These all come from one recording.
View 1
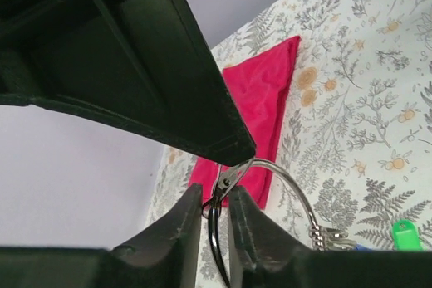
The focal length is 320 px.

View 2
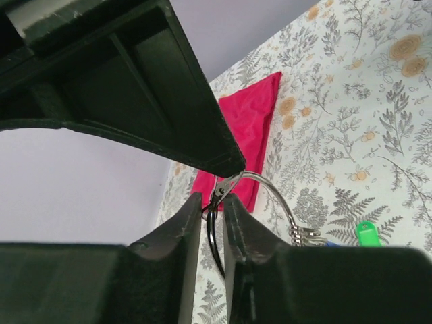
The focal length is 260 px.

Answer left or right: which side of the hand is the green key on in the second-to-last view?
Right
